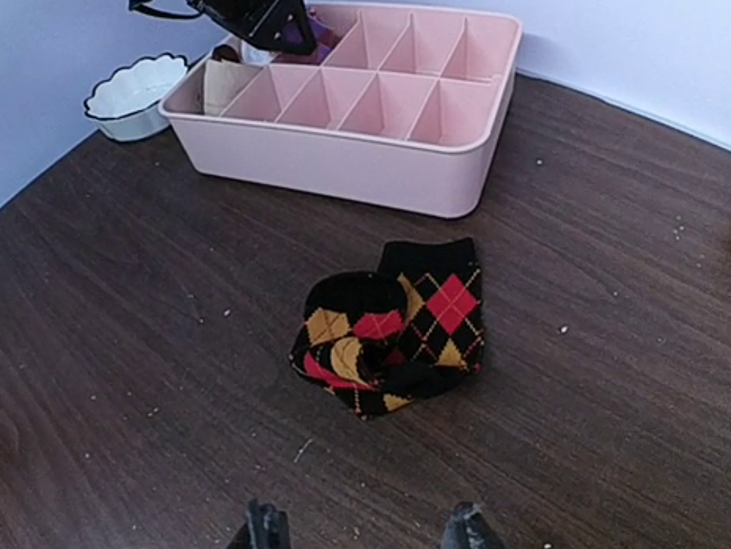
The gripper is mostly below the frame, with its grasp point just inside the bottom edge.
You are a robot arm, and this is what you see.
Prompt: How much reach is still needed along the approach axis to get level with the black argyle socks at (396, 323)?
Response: 243 mm.

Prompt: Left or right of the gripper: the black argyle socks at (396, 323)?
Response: Right, as far as I can tell.

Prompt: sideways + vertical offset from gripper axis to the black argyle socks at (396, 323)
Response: Move 26 mm to the right and 106 mm down.

